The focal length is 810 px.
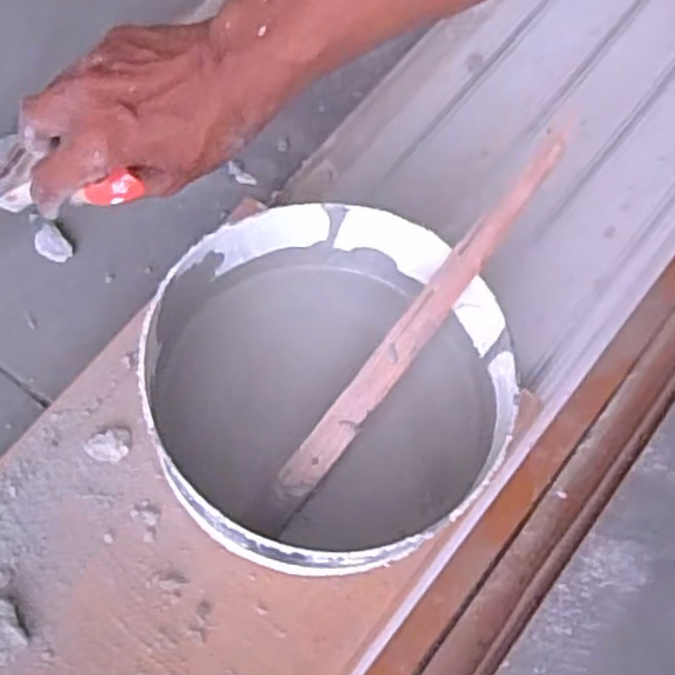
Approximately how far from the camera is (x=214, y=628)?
0.40 meters

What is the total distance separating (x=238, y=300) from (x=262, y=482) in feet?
0.34

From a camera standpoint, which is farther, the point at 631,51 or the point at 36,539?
the point at 631,51

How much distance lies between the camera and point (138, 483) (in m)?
0.42

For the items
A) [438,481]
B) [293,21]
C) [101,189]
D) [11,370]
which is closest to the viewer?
[293,21]

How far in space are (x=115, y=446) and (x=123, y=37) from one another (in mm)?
205

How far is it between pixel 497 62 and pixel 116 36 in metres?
0.28

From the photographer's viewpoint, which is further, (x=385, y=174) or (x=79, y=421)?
(x=385, y=174)

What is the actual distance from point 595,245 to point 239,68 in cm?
26.3

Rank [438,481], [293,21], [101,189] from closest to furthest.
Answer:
[293,21]
[101,189]
[438,481]

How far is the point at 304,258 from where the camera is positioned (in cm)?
46.3

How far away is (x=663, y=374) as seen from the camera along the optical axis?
520 millimetres

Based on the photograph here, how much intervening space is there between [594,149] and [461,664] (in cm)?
33.3

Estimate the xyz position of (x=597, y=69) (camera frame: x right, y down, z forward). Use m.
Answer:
(0.169, -0.174, 0.573)

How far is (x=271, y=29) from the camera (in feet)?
1.19

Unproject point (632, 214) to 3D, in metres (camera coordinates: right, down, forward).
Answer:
(0.184, -0.075, 0.539)

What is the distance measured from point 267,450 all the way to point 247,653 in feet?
0.35

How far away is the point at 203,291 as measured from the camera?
1.496 ft

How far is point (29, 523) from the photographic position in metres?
0.41

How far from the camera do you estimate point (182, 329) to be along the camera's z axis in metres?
0.45

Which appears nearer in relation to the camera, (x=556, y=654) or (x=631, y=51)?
(x=556, y=654)

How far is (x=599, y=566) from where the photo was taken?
47.5 centimetres

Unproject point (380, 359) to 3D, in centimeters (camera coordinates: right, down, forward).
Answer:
(2.0, 1.2, 40.2)
